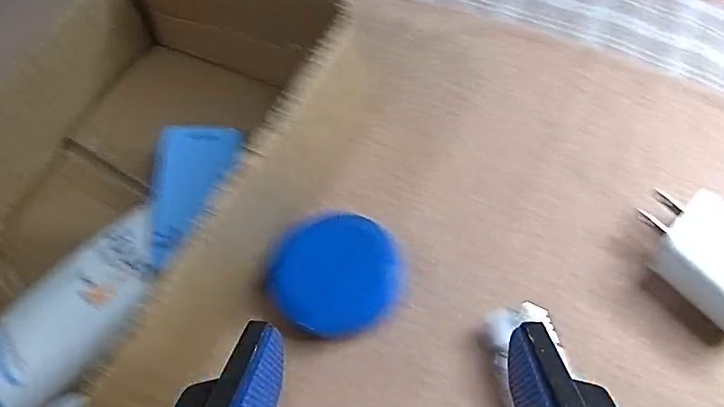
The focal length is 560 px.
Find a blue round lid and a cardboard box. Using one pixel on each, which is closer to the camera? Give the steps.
Blue round lid: pixel (333, 279), depth ≈ 20.7 cm
Cardboard box: pixel (162, 46), depth ≈ 30.7 cm
Depths: 20.7 < 30.7
Answer: blue round lid
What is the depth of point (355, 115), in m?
0.241
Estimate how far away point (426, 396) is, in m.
0.191
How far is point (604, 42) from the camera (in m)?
0.271
